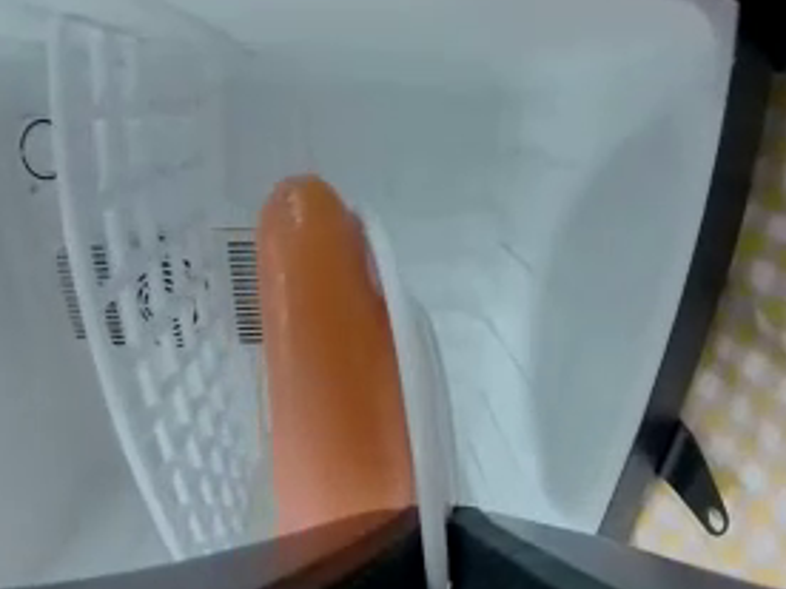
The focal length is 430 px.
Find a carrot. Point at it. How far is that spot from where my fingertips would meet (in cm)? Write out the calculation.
Where the fingertips would meet: pixel (422, 509), depth: about 10.7 cm
Carrot: pixel (334, 362), depth: about 10.2 cm
Ahead = object depth - fingertip depth = 10.2 - 10.7 = -0.5 cm
Right of the fingertips: about -2.1 cm
Down from the fingertips: about -4.0 cm
Distance = sqrt(ahead^2 + right^2 + down^2) = sqrt((-0.5)^2 + (-2.1)^2 + (-4.0)^2) = 4.5 cm
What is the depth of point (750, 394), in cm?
14.5
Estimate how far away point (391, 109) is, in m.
0.268
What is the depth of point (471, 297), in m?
0.331
